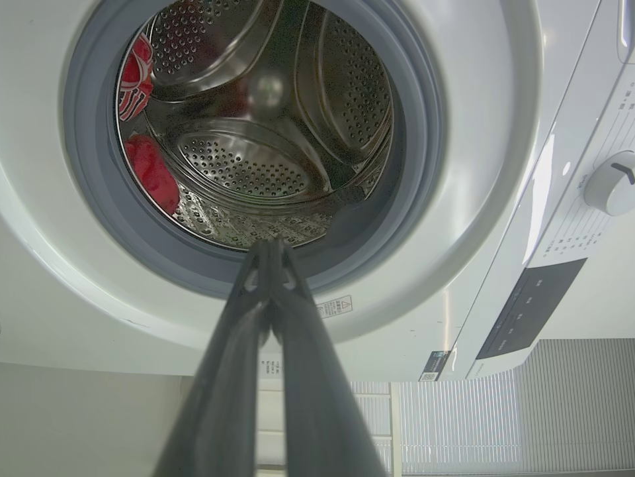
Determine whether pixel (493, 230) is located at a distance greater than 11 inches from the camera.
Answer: yes
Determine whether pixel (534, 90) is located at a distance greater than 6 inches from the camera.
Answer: yes
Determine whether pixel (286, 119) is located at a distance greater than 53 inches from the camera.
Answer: no
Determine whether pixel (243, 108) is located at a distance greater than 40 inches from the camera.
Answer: no
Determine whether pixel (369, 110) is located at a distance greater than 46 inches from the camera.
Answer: no
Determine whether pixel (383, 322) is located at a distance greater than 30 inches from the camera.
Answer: no
